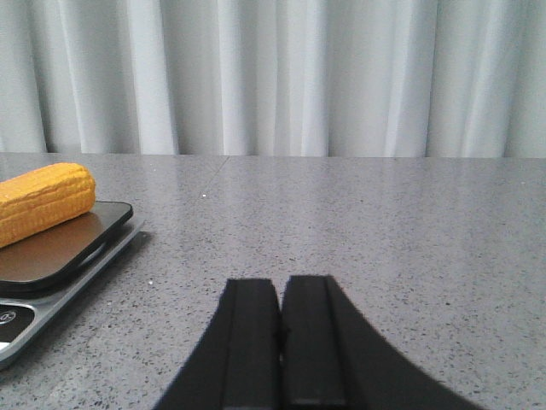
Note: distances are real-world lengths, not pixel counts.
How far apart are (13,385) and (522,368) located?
292mm

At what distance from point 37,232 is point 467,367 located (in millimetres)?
325

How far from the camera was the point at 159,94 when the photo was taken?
2.339 feet

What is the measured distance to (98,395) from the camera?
0.758 ft

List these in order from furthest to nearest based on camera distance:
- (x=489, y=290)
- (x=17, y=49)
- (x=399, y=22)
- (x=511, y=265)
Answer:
(x=17, y=49) → (x=399, y=22) → (x=511, y=265) → (x=489, y=290)

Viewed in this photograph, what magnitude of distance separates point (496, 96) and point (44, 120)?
75.2 cm

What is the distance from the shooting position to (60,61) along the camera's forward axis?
0.696 m

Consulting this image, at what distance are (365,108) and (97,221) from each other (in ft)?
1.568

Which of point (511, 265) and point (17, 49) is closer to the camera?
point (511, 265)

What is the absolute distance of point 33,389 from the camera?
0.235 meters

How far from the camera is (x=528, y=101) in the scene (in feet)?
2.157

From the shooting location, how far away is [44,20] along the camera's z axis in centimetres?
68.2

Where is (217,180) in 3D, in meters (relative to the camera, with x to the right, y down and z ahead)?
(-0.074, -0.020, 0.590)

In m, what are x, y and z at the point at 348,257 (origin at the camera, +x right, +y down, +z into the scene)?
(0.070, 0.056, 0.375)

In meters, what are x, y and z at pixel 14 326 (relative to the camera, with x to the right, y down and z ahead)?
(-0.153, 0.079, 0.253)

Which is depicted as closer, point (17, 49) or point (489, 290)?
point (489, 290)

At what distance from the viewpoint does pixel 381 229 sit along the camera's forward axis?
42.9cm

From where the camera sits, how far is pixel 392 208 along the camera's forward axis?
1.577 ft

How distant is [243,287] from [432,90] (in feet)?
2.153

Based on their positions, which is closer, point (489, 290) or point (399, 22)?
point (489, 290)

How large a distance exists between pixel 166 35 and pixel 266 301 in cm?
68.9

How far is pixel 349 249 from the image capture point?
15.25 inches

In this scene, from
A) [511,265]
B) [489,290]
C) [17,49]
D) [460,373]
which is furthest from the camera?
[17,49]
